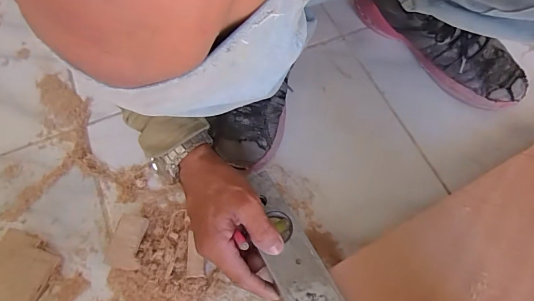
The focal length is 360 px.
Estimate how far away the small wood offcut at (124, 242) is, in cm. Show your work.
Edge pixels: (132, 214), (120, 269)
Real size ≈ 6.5 cm
Size in the image = √((132 - 120)² + (269 - 214)²) = 56 px
Depth = focal length × real size / size in the image = 360 × 6.5 / 56 = 41.8 cm
